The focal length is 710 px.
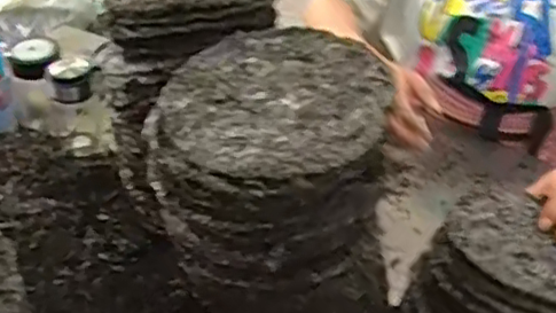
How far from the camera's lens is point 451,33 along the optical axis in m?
1.152

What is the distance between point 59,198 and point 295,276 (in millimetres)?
408

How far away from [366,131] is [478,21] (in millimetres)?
614

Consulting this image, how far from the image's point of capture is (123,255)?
878mm

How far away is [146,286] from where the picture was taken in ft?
2.789

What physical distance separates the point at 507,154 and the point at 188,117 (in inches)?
30.08

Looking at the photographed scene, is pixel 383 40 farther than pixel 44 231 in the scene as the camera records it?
Yes

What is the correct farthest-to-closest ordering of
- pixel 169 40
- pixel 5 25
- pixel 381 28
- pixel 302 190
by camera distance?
pixel 5 25 > pixel 381 28 > pixel 169 40 > pixel 302 190

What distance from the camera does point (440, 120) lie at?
129.1 centimetres

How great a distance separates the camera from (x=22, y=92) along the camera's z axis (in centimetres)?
111.5

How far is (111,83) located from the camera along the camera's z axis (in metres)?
0.847

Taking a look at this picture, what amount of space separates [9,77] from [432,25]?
2.212 ft

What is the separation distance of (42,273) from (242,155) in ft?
1.218

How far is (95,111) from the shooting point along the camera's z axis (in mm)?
1125

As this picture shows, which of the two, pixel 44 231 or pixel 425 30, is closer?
pixel 44 231

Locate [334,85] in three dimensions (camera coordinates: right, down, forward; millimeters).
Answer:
(50, -63, 638)

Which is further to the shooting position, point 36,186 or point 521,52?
point 521,52

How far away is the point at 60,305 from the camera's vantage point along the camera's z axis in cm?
80.0

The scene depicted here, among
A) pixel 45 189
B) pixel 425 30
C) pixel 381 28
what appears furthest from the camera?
pixel 381 28

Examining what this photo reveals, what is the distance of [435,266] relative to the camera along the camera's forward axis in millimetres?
740

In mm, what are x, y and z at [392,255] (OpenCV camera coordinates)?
(155, 134, 963)

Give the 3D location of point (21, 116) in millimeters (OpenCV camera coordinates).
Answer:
(-420, -66, 1138)

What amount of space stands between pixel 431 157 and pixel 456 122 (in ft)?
0.408
